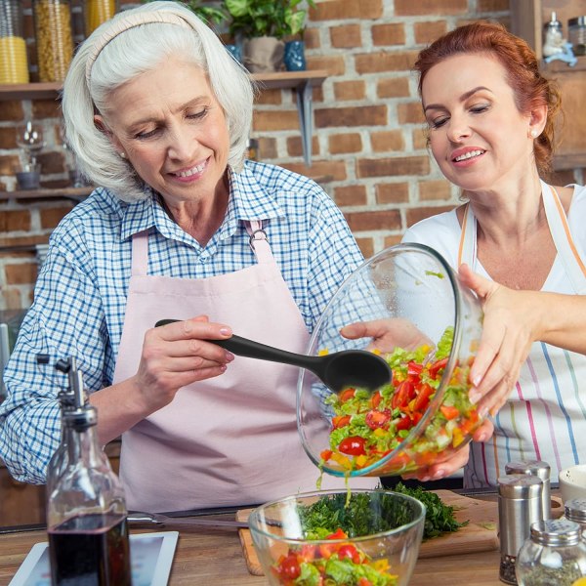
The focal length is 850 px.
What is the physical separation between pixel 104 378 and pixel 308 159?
1.42 meters

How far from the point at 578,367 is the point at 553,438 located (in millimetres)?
132

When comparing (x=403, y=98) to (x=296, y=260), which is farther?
(x=403, y=98)

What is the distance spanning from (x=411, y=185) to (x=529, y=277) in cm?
132

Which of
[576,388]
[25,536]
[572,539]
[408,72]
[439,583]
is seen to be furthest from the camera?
[408,72]

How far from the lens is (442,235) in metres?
1.65

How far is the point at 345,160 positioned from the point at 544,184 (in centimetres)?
124

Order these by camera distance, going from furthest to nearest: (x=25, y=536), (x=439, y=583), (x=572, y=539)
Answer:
(x=25, y=536)
(x=439, y=583)
(x=572, y=539)

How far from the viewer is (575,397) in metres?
1.50

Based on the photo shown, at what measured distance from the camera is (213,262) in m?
1.59

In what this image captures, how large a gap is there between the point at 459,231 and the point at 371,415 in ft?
2.39

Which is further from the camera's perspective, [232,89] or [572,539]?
[232,89]

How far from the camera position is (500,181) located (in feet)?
5.18

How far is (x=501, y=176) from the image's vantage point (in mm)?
1574

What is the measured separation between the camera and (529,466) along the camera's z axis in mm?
1035

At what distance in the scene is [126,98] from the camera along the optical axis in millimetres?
1451

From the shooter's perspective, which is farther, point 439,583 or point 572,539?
point 439,583

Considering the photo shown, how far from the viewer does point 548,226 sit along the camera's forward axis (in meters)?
1.62

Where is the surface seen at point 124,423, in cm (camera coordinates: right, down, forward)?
(-27, 21, 138)

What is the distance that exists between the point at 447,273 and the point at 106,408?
658 millimetres

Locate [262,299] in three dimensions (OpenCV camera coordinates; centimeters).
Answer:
(-6, 1, 157)

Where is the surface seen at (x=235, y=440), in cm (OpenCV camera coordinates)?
(-10, 26, 151)

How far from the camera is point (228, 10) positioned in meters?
2.68
